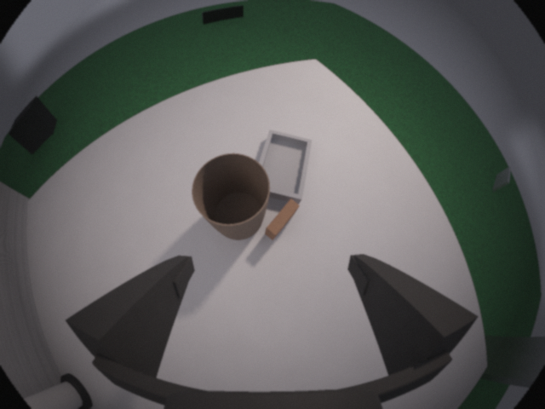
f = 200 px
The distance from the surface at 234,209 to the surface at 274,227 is 7.3cm.
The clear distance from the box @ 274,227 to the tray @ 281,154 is 1.0cm.
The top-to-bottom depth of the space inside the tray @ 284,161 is 1.4cm.
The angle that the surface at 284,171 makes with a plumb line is 90°.
